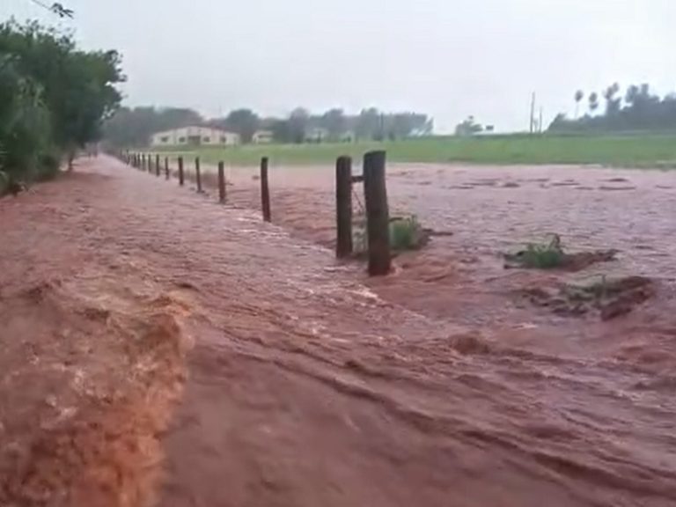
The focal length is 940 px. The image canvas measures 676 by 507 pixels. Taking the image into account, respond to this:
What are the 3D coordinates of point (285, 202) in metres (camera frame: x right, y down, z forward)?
(-1.45, -1.43, 26.23)

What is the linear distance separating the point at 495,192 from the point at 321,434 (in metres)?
24.4

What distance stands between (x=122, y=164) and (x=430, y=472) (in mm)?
76660

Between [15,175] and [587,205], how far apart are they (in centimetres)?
1733

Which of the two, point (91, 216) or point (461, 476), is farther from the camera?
point (91, 216)

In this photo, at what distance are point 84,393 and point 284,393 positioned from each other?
1.17m

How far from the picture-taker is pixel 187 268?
11.0 metres

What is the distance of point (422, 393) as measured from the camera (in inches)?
228

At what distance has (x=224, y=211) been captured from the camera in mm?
22156

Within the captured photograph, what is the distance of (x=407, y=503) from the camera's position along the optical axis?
4.40m

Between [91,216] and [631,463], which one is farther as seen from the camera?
[91,216]

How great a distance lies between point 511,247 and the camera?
1315 cm

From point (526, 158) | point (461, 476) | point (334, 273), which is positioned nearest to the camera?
point (461, 476)

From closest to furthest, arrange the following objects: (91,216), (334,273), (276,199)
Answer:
(334,273) < (91,216) < (276,199)

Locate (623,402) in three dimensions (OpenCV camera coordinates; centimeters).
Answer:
(173, 90, 572)

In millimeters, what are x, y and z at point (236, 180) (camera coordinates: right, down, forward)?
(-4361, -3115, 40531)

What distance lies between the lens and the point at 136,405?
5387mm

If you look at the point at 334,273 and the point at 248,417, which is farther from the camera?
the point at 334,273

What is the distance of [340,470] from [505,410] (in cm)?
128

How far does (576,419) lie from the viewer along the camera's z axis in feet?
17.7

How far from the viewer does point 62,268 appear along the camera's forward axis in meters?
10.8

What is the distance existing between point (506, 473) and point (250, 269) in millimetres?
6915

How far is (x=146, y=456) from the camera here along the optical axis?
4773 millimetres
